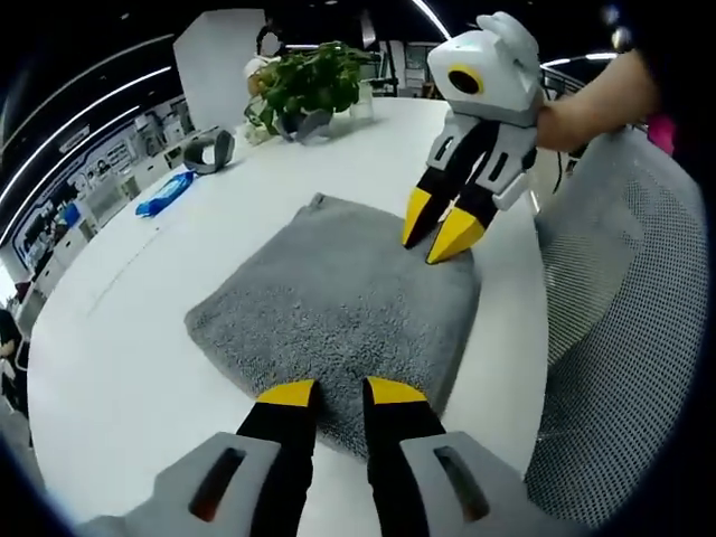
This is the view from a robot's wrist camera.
> What's the camera's distance to the surface at (422, 232)? Tell me briefly.
The distance between the lens and the surface at (422, 232) is 0.191m.
> Q: distance between the surface at (266, 149) and the surface at (271, 254)? Tell me briefly.
The segment joining the surface at (266, 149) and the surface at (271, 254) has a length of 0.519m.
> Estimate the camera's range to the folded grey towel near (337, 302). Tell me briefly.
The folded grey towel near (337, 302) lies at roughly 0.150m from the camera.
> From the surface at (441, 106), how far is the surface at (454, 191)? Tell me briefly.
The distance from the surface at (441, 106) to the surface at (454, 191) is 1.176m.
> What's the camera's distance to the surface at (465, 220)? Tell me briefly.
The camera is separated from the surface at (465, 220) by 0.147m.
